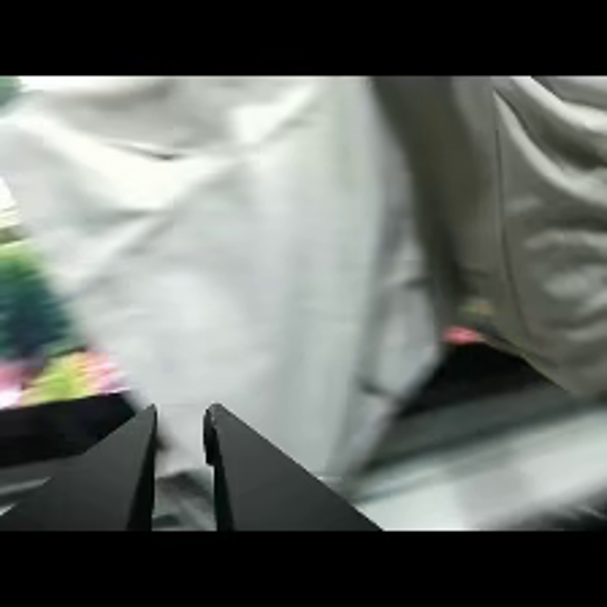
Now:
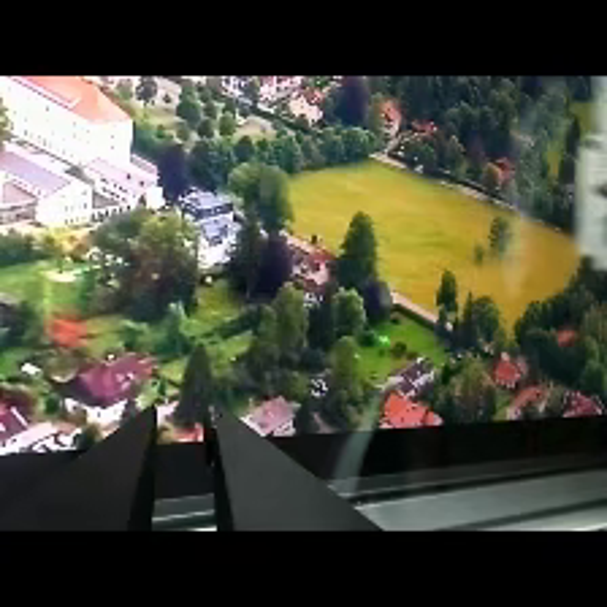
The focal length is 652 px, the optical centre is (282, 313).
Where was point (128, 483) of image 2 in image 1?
on the gripper
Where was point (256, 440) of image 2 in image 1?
on the gripper
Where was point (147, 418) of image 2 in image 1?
on the gripper
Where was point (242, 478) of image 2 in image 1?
on the gripper
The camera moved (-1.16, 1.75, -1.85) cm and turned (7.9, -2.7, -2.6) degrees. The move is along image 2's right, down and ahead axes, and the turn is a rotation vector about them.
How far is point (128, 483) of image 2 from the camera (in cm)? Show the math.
Match in image 1: it moves with the camera, so can't triangulate
Estimated depth: about 11.9 cm
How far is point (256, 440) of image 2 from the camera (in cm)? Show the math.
Match in image 1: it moves with the camera, so can't triangulate
Estimated depth: about 13.8 cm
